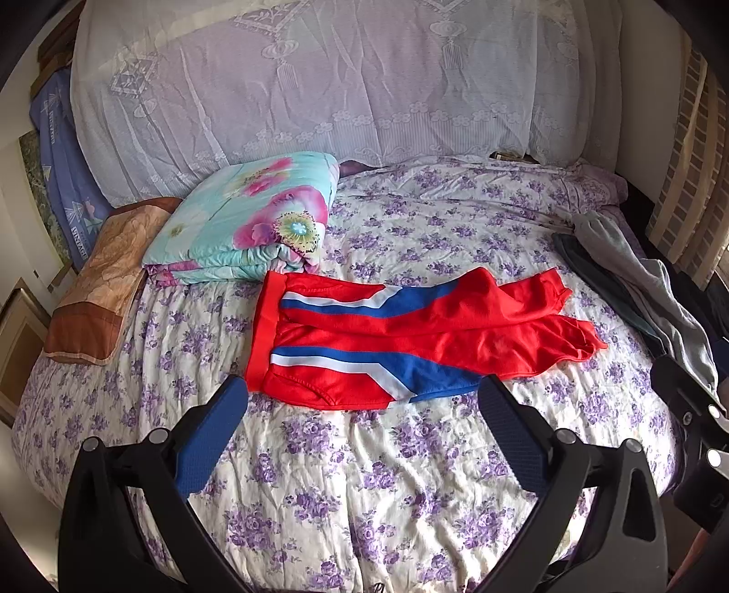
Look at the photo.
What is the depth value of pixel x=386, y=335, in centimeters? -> 44.0 centimeters
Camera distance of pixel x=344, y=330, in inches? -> 17.4 inches
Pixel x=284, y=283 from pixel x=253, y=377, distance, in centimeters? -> 18.0 centimeters
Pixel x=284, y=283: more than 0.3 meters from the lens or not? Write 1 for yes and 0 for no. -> 1
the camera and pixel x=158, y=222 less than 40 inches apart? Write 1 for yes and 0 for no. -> 1
